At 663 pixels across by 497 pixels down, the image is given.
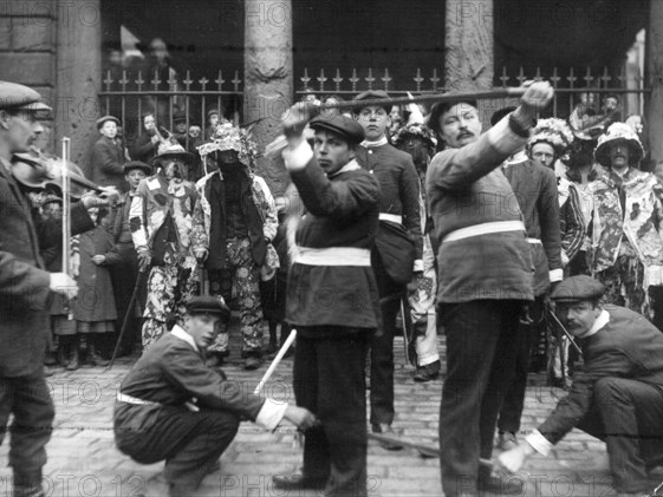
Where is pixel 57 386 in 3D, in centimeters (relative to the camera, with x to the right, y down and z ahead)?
(-230, 116, 788)

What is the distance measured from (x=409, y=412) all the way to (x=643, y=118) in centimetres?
577

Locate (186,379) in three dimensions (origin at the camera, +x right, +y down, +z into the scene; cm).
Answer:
(-77, 70, 500)

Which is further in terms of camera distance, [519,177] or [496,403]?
[519,177]

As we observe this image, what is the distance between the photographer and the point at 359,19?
54.2ft

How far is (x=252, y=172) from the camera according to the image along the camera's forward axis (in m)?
8.65

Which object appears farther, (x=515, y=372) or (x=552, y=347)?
(x=552, y=347)

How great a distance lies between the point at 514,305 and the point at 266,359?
4381 millimetres

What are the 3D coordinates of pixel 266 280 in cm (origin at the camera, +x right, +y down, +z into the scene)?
(-60, 30, 871)

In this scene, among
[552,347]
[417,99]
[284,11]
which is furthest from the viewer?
[284,11]

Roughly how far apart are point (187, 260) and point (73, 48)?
385 centimetres

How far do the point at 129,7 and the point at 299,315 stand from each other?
11750 millimetres

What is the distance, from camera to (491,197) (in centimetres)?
472

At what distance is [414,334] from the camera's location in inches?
312

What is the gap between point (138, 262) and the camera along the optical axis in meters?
8.98

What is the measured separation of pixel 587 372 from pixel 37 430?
115 inches

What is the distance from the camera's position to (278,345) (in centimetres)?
925

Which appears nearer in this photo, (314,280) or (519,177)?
(314,280)

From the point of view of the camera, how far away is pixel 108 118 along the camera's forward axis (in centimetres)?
1017

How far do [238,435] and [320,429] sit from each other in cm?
135

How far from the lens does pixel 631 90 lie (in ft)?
33.1

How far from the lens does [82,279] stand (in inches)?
350

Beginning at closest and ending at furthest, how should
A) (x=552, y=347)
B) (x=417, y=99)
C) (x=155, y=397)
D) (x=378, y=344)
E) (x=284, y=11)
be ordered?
(x=417, y=99), (x=155, y=397), (x=378, y=344), (x=552, y=347), (x=284, y=11)
